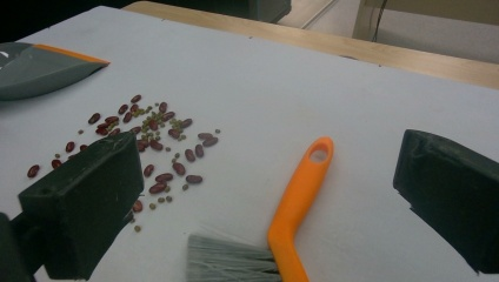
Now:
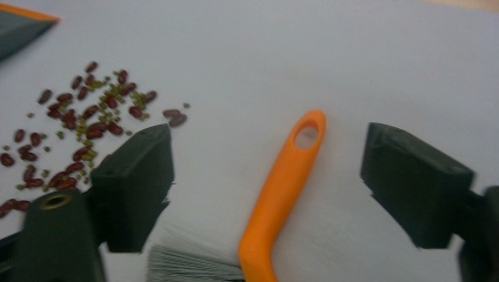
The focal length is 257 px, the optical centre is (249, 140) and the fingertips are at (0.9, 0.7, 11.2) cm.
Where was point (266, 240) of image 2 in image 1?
[290, 228]
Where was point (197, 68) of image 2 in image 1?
[226, 104]
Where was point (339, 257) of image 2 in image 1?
[349, 249]
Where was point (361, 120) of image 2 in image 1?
[360, 147]
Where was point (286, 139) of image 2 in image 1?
[302, 156]
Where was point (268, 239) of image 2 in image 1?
[292, 229]
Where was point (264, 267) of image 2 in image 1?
[290, 248]
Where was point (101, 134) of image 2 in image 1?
[144, 149]
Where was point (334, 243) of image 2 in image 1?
[345, 238]
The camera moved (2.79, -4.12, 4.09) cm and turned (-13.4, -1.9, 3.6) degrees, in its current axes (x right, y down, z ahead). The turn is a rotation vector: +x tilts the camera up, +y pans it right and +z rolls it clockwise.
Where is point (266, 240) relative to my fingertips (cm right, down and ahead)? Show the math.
In image 1: (290, 228)
Lens distortion: small
Without the rotation = (290, 228) rotated by (13.4, 1.9, -3.6) degrees = (300, 162)
Shift in y = 162 − 240 = -78 px
Pixels from centre = 162 − 140 = 22 px
Depth = (focal length × move down − pixels from centre × move ahead) ÷ shift = (257 × (-4.12) − 22 × 4.09) ÷ (-78) = (-1058.84 − 89.98) ÷ (-78) = -1148.82 ÷ (-78) = 14.7 cm
Right of the camera = (x − centre x) × depth ÷ focal length = (266 − 249) × 14.7 ÷ 257 = 1.0 cm
Down from the camera = (y − centre y) × depth ÷ focal length = (240 − 140) × 14.7 ÷ 257 = 5.7 cm
Offset = (right, down, depth) − fingertips = (1.0, 5.7, 14.7) − (0.9, 0.7, 11.2) = (0.1, 5.0, 3.5) cm
Between the fingers? no
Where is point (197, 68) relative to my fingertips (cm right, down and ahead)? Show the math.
In image 1: (226, 104)
Lens distortion: small
Without the rotation = (226, 104) rotated by (13.4, 1.9, -3.6) degrees = (229, 41)
Shift in x = 229 − 197 = 32 px
Pixels from centre = 229 − 249 = -20 px
Depth = (focal length × move right − pixels from centre × move ahead) ÷ shift = (257 × 2.79 − (-20) × 4.09) ÷ 32 = (717.03 − (-81.8)) ÷ 32 = 798.83 ÷ 32 = 25.0 cm
Right of the camera = (x − centre x) × depth ÷ focal length = (197 − 249) × 25.0 ÷ 257 = -5.1 cm
Down from the camera = (y − centre y) × depth ÷ focal length = (68 − 140) × 25.0 ÷ 257 = -7.0 cm
Offset = (right, down, depth) − fingertips = (-5.1, -7.0, 25.0) − (0.9, 0.7, 11.2) = (-6.0, -7.7, 13.8) cm
Between the fingers? no
